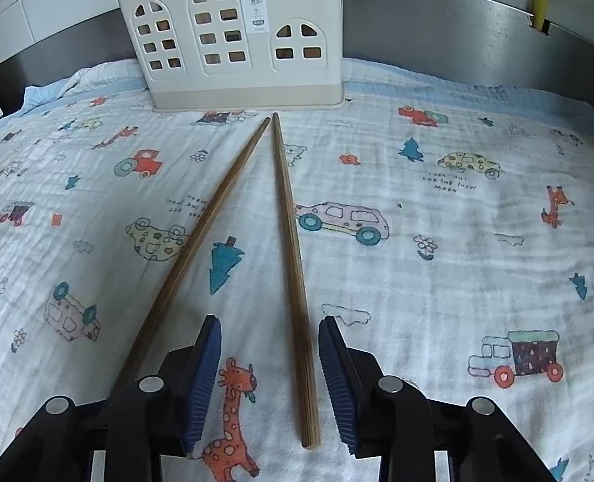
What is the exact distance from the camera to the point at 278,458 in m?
0.101

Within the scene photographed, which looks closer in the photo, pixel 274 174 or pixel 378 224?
pixel 378 224

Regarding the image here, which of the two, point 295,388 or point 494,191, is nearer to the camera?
point 295,388

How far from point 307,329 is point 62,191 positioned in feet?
0.753

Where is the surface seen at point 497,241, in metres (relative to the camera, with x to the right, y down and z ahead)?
(0.118, 0.000, 0.162)

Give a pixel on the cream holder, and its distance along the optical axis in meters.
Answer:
(237, 41), 0.220 meters

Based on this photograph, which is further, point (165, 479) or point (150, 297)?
point (150, 297)

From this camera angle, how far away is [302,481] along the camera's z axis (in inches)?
3.73

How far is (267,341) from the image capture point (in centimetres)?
13.3

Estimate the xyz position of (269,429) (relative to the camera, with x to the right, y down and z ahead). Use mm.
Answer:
(-9, 73, 109)

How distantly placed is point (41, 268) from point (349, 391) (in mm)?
203

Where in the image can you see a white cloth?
(451,286)

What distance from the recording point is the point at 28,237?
182 millimetres

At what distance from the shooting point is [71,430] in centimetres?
5.2

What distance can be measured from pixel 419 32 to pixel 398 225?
0.880 ft

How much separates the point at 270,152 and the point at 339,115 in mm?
77

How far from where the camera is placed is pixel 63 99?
37.2 cm

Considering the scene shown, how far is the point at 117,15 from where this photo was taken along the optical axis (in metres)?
0.312

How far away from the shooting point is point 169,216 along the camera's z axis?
184 mm
